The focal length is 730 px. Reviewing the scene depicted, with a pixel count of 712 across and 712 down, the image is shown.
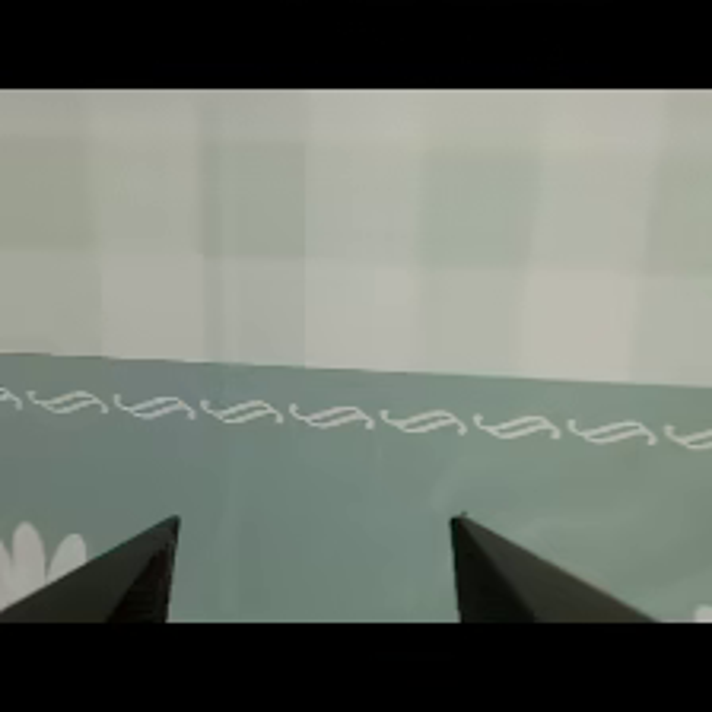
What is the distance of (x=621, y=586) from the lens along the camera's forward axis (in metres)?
0.293

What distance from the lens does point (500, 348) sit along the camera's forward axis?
274 mm

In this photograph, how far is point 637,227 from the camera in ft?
0.848

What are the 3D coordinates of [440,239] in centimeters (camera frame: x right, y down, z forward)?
(4.8, -5.7, 26.6)

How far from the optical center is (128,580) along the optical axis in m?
0.154

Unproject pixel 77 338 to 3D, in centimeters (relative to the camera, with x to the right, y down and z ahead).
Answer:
(-9.2, -2.3, 29.0)

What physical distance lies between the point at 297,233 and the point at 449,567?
14.8 centimetres

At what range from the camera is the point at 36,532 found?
312 millimetres

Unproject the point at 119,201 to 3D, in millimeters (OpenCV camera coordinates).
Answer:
(-71, -73, 273)

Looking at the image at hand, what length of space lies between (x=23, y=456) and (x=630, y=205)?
254 millimetres

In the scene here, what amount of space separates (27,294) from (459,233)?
168 mm

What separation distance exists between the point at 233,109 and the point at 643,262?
0.513ft

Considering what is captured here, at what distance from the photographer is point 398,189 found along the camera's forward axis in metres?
0.263

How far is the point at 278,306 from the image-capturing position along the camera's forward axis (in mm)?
278

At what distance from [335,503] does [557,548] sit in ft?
0.298

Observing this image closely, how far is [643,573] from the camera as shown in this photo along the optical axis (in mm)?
291

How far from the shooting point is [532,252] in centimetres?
26.4

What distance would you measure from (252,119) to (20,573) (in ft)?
0.698
